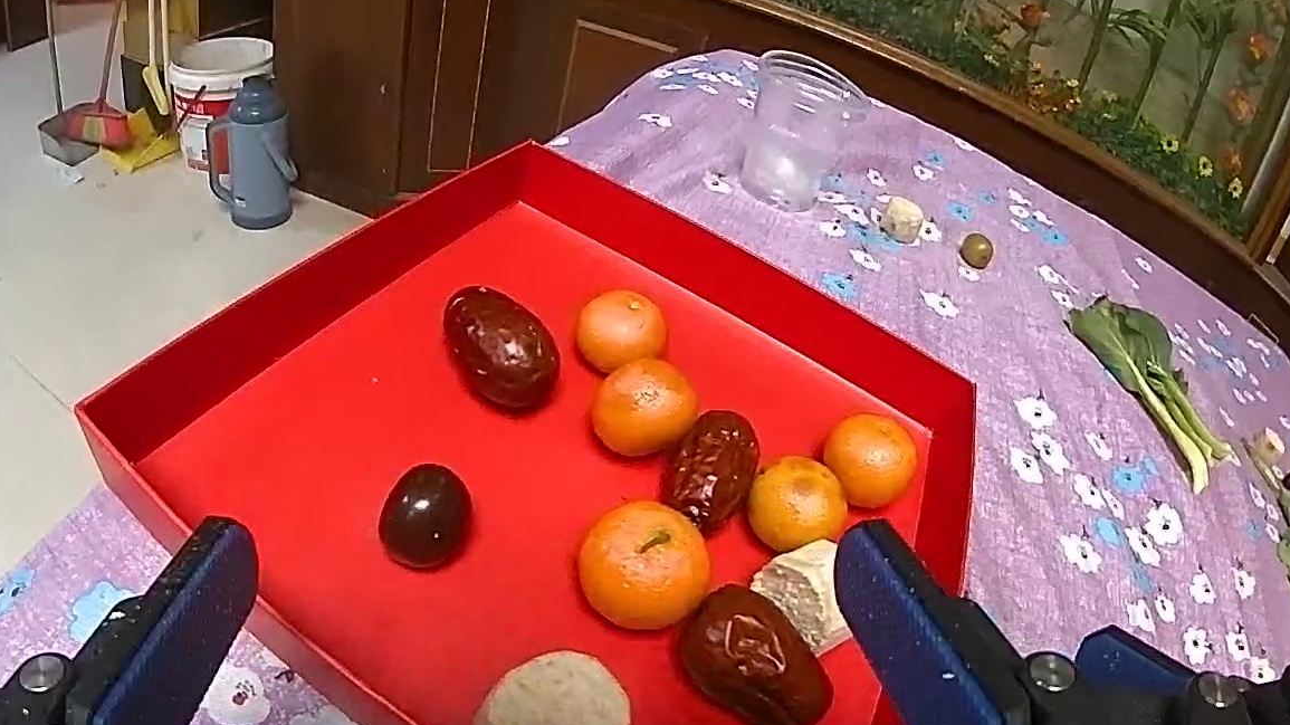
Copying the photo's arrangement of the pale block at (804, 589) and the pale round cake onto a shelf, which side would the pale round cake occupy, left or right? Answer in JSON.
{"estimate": "left"}
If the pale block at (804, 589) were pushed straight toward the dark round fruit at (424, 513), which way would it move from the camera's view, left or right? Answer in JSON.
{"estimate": "left"}
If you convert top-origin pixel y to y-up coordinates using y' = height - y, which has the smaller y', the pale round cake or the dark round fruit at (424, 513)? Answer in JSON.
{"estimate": "the pale round cake"}
